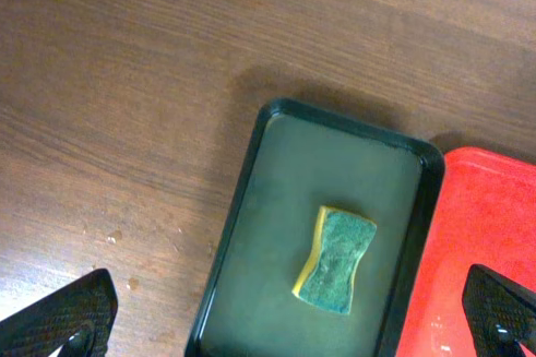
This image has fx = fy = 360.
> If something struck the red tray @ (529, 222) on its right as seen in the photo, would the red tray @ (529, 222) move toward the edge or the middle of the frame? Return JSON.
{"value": "the middle"}
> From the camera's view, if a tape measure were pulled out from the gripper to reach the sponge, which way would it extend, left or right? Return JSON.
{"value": "right"}
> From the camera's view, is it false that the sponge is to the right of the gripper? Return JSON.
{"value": "no"}
